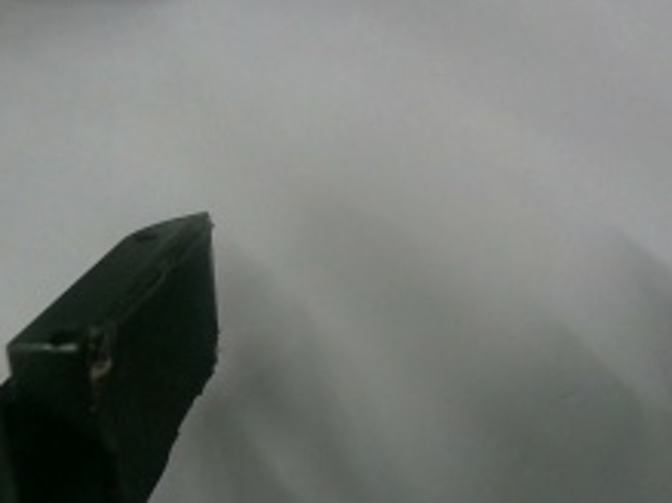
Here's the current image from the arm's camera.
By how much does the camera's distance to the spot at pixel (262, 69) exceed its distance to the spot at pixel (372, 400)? About 38 millimeters.
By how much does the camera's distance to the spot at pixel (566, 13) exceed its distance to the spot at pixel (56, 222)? About 38 millimeters.
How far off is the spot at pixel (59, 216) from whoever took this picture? About 131 millimeters.
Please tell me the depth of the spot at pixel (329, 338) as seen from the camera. About 120 millimeters.
